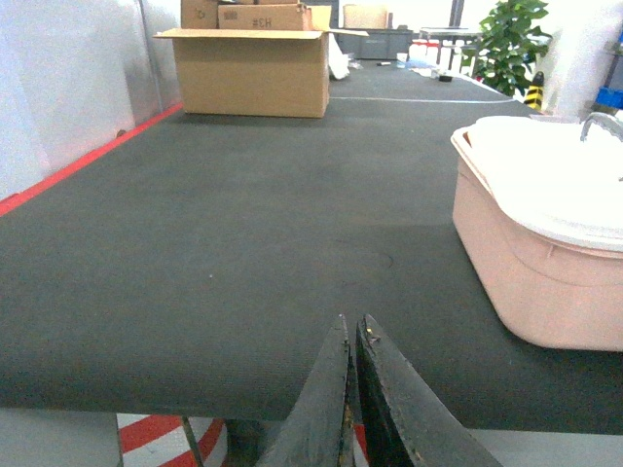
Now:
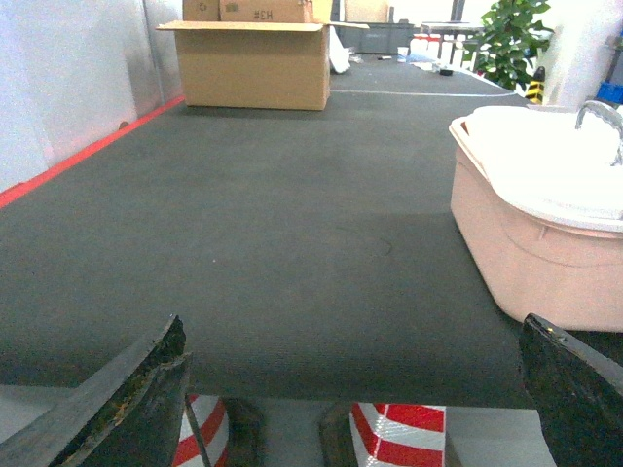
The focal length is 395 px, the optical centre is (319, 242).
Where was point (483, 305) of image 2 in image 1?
[487, 323]
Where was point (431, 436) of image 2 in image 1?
hidden
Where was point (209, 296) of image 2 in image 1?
[206, 313]
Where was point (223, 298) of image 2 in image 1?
[220, 315]
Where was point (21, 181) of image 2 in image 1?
[16, 192]
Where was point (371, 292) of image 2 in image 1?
[372, 308]
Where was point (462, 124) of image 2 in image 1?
[464, 134]
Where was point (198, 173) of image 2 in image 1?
[195, 183]
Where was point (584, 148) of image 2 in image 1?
[590, 161]
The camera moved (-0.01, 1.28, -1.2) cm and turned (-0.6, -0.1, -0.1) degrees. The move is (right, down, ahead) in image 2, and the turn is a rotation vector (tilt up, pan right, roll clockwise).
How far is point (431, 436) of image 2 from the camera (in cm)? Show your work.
In image 1: hidden, so can't triangulate
Depth by eye ≈ 90.6 cm
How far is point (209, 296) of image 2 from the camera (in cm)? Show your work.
In image 1: (206, 313)
Lens distortion: small
Corrected for the turn = (206, 313) rotated by (0.6, 0.1, 0.1) degrees = (207, 309)
Disparity in y = 309 − 296 = 13 px
Pixels from centre = 309 − 242 = 67 px
Depth = (focal length × move down − pixels from centre × move ahead) / disparity = (395 × 1.28 − 67 × (-1.2)) / 13 = (505.6 − (-80.4)) / 13 = 586 / 13 = 45.1 cm
